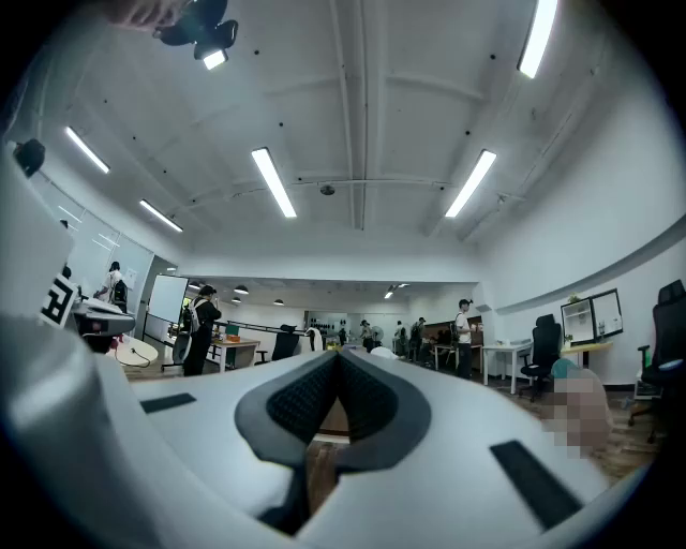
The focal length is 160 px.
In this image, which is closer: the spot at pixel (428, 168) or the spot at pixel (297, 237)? the spot at pixel (428, 168)
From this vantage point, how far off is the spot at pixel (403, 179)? 7.9 ft
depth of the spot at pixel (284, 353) 8.6 ft
